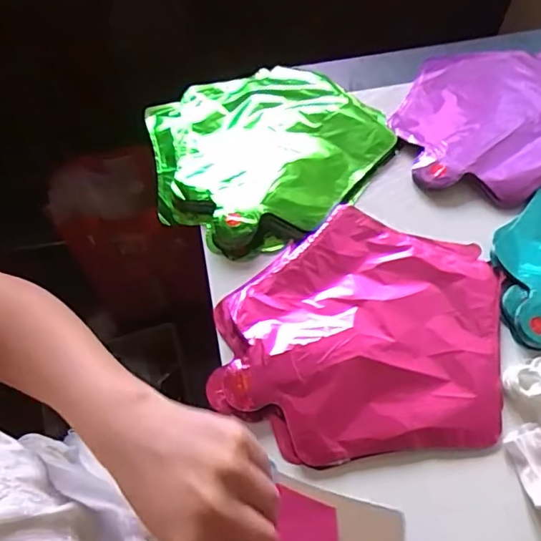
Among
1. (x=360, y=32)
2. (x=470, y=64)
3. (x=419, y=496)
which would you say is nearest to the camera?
(x=419, y=496)

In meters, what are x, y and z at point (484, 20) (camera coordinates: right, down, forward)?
(0.405, -0.474, 0.998)

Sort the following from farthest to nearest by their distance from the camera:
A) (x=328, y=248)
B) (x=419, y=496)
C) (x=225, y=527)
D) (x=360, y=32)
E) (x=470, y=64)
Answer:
(x=360, y=32) > (x=470, y=64) > (x=328, y=248) > (x=419, y=496) > (x=225, y=527)

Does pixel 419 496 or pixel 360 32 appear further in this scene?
pixel 360 32

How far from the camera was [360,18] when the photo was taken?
37.76 inches

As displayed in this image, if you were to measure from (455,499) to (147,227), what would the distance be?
0.788 metres

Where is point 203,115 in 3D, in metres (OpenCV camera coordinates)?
(-0.081, -0.188, 0.639)

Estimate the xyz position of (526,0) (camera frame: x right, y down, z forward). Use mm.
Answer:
(477, -503, 981)

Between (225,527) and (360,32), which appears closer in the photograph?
(225,527)

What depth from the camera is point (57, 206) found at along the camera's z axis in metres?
1.169

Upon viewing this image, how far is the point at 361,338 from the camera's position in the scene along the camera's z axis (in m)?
0.459

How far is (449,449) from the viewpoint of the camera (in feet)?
1.388

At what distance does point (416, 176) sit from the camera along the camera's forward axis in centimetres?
55.5

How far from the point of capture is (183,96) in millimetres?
637

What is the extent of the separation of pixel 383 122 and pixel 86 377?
17.51 inches

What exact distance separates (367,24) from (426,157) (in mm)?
531

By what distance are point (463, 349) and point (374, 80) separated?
39.1 centimetres

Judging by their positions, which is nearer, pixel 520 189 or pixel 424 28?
pixel 520 189

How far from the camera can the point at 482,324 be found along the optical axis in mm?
470

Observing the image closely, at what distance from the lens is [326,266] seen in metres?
0.503

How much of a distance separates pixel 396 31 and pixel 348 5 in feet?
0.430

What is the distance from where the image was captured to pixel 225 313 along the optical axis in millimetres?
484

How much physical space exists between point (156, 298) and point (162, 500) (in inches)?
39.89
